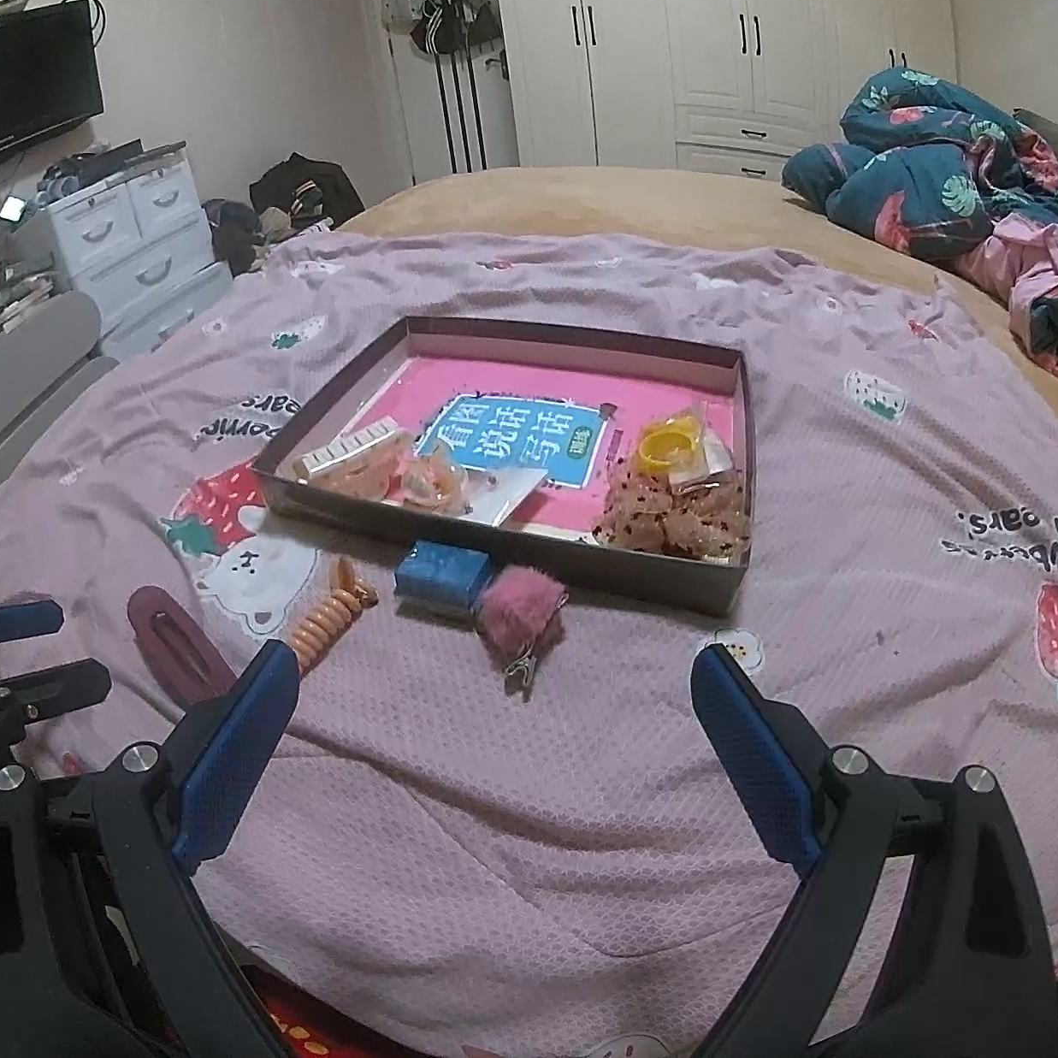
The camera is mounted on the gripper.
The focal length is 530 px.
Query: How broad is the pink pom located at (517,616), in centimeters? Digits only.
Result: 3.7
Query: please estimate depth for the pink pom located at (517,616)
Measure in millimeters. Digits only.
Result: 229
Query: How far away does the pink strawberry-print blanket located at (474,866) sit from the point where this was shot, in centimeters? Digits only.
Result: 17.3
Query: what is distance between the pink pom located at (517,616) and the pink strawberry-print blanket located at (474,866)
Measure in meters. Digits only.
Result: 0.111
